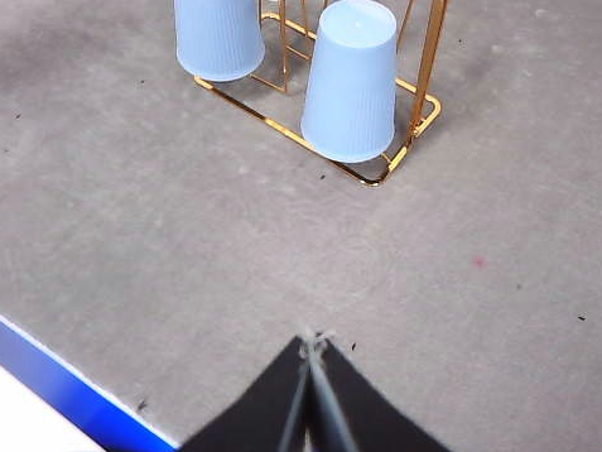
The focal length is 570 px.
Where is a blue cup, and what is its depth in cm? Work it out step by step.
Position in the image: (220, 42)
Edge pixels: (176, 10), (256, 6)
Apparent size = √((256 − 176)² + (10 − 6)²) = 80 px
True size ≈ 6.6 cm
Distance = focal length × true size / apparent size = 570 × 6.6 / 80 = 47.0 cm
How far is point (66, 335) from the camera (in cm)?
43.8
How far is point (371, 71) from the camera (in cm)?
41.3
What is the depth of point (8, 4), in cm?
62.1
